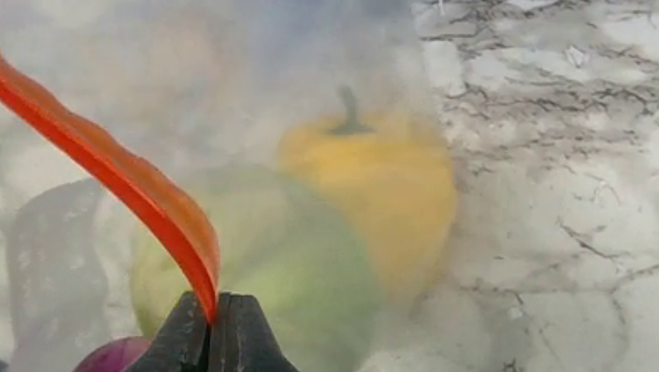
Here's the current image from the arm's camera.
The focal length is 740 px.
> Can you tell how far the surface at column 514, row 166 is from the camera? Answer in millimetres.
368
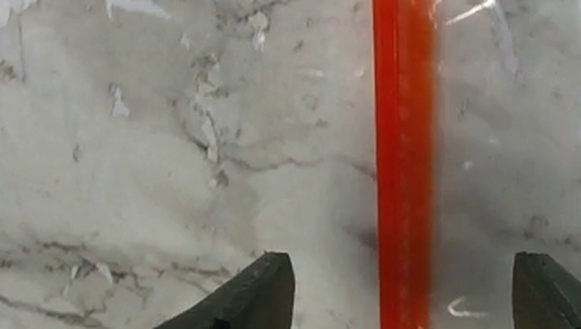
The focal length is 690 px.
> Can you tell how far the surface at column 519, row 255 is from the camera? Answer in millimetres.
143
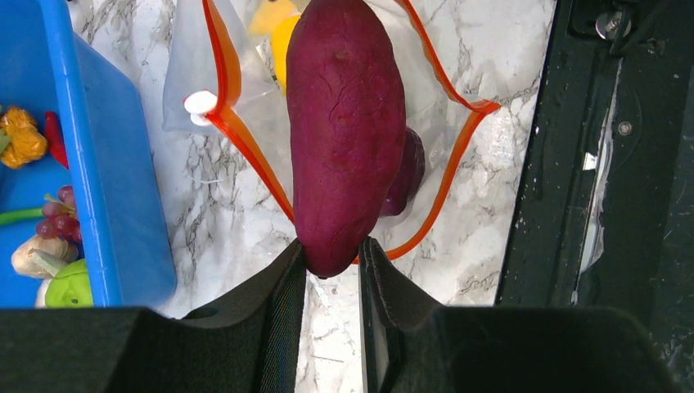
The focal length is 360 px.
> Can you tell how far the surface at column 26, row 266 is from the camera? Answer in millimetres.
337
